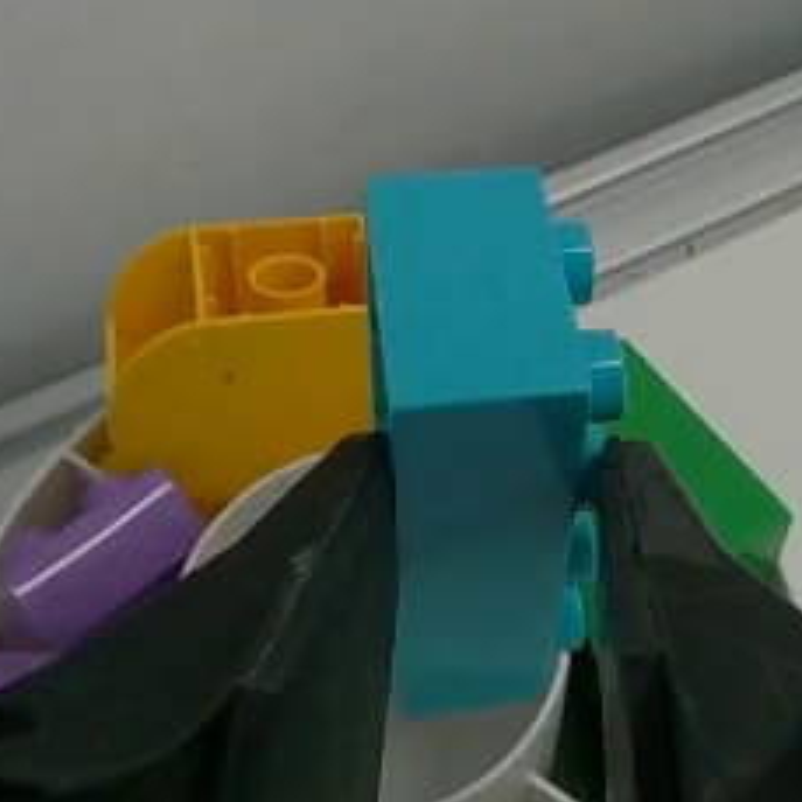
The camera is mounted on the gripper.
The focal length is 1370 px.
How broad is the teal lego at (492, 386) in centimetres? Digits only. 1.8
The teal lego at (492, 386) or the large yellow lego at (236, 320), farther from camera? large yellow lego
